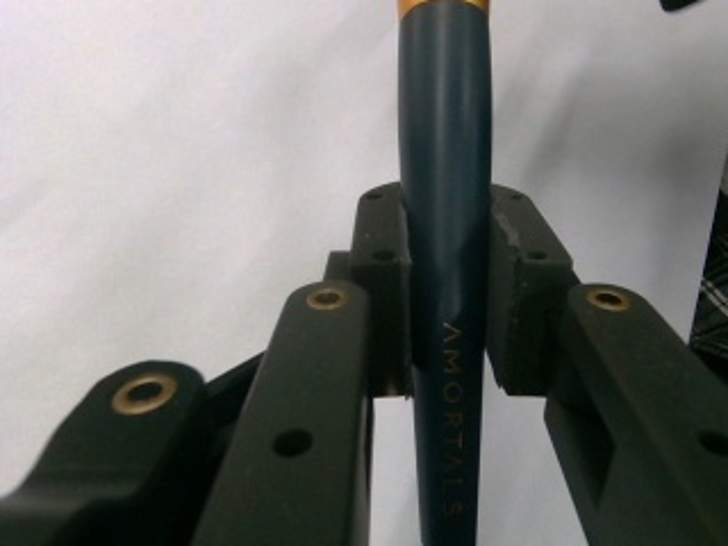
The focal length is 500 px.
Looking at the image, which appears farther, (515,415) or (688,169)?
(688,169)

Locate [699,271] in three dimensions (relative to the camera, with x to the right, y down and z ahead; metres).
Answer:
(0.149, -0.001, 0.204)

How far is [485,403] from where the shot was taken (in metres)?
0.177

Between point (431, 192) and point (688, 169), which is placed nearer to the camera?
point (431, 192)

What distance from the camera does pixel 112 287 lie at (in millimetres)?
202

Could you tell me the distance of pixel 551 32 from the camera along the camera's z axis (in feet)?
0.948

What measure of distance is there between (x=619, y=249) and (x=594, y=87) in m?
0.109

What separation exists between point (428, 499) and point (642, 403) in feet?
0.228

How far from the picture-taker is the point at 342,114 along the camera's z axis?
9.87 inches

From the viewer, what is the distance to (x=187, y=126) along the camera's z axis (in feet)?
0.808

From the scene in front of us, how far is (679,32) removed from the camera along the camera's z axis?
0.295m

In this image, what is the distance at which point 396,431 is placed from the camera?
0.566 ft

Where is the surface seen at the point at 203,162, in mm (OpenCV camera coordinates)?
(-73, -51, 235)

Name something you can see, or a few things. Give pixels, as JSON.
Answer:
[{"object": "handle", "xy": [447, 228]}]

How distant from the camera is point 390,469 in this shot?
0.166 metres

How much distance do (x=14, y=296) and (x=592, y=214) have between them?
24.2 centimetres

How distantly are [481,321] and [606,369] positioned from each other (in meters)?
0.037
